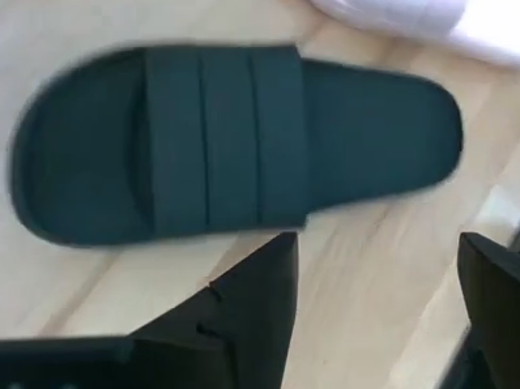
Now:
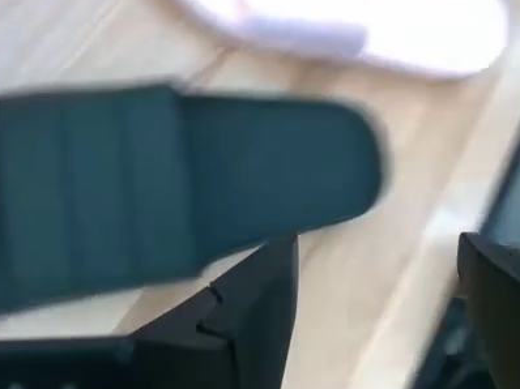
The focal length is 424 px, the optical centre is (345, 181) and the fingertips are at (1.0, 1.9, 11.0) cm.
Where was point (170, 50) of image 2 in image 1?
[274, 17]
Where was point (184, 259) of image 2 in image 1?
[299, 209]
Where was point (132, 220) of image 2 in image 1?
[261, 169]
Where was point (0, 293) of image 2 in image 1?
[129, 226]
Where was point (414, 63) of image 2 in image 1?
[494, 45]
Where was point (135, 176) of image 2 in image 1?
[267, 129]
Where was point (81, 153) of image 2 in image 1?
[222, 103]
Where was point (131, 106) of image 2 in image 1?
[265, 63]
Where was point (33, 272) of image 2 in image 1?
[171, 207]
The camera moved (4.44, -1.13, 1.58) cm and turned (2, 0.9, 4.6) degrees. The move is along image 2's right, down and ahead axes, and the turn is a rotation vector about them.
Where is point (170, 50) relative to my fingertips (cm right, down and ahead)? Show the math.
Match in image 1: (274, 17)
Lens distortion: small
Without the rotation = (274, 17) rotated by (-2, -0.9, -4.6) degrees = (256, 40)
Disparity in x = 256 − 170 = 86 px
Pixels from centre = 256 − 345 = -89 px
Depth = (focal length × move right − pixels from centre × move ahead) ÷ disparity = (424 × 4.44 − (-89) × 1.58) ÷ 86 = (1882.56 − (-140.62)) ÷ 86 = 2023.18 ÷ 86 = 23.5 cm
Right of the camera = (x − centre x) × depth ÷ focal length = (170 − 345) × 23.5 ÷ 424 = -9.7 cm
Down from the camera = (y − centre y) × depth ÷ focal length = (50 − 181) × 23.5 ÷ 424 = -7.3 cm
Offset = (right, down, depth) − fingertips = (-9.7, -7.3, 23.5) − (1.0, 1.9, 11.0) = (-10.7, -9.2, 12.5) cm
Between the fingers? no
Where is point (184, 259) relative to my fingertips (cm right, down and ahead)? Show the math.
Match in image 1: (299, 209)
Lens distortion: small
Without the rotation = (299, 209) rotated by (-2, -0.9, -4.6) degrees = (295, 228)
Disparity in x = 295 − 184 = 111 px
Pixels from centre = 295 − 345 = -50 px
Depth = (focal length × move right − pixels from centre × move ahead) ÷ disparity = (424 × 4.44 − (-50) × 1.58) ÷ 111 = (1882.56 − (-79)) ÷ 111 = 1961.56 ÷ 111 = 17.7 cm
Right of the camera = (x − centre x) × depth ÷ focal length = (184 − 345) × 17.7 ÷ 424 = -6.7 cm
Down from the camera = (y − centre y) × depth ÷ focal length = (259 − 181) × 17.7 ÷ 424 = 3.3 cm
Offset = (right, down, depth) − fingertips = (-6.7, 3.3, 17.7) − (1.0, 1.9, 11.0) = (-7.7, 1.4, 6.7) cm
Between the fingers? no
